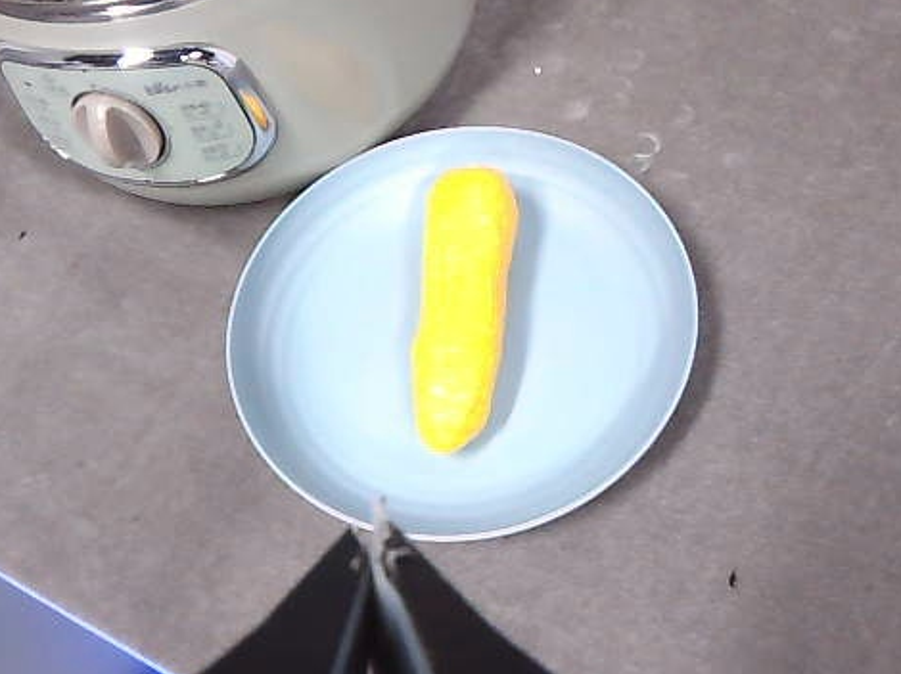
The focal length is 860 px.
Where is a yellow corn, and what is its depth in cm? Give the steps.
Location: (462, 305)
Opposite edges: (448, 455), (477, 167)
Apparent size = √((477 − 448)² + (455 − 167)²) = 289 px
True size ≈ 12.8 cm
Depth = focal length × true size ÷ apparent size = 860 × 12.8 ÷ 289 = 38.1 cm
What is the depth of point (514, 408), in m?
0.36
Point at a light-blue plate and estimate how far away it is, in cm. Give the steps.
Location: (608, 326)
Opposite edges: (227, 334), (698, 334)
Apparent size = 698 − 227 = 471 px
True size ≈ 20.2 cm
Depth = focal length × true size ÷ apparent size = 860 × 20.2 ÷ 471 = 36.9 cm
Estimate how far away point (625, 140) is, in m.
0.42
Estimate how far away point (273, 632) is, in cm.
9.4
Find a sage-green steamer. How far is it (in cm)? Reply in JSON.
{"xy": [340, 58], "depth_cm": 37.0}
